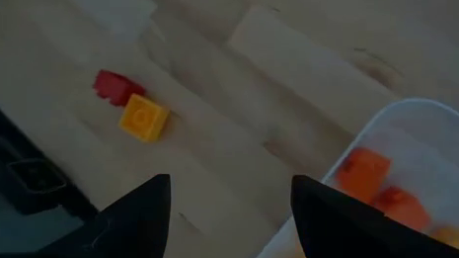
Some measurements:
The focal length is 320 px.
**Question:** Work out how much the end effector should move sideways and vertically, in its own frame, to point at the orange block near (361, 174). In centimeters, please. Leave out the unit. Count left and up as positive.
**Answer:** [-9.5, -4.6]

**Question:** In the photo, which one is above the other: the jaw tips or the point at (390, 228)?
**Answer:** the jaw tips

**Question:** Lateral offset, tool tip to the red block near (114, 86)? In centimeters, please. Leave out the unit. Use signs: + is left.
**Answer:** +8.9

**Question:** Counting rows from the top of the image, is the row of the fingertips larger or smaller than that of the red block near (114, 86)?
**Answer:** larger

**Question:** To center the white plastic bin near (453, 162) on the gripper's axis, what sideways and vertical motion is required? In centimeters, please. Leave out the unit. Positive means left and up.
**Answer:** [-16.4, -4.3]

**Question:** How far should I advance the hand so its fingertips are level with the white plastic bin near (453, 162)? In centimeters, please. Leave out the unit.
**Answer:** 10.5

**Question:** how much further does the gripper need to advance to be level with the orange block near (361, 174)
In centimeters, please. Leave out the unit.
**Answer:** 9.5

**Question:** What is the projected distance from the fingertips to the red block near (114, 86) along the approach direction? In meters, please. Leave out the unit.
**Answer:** 0.179

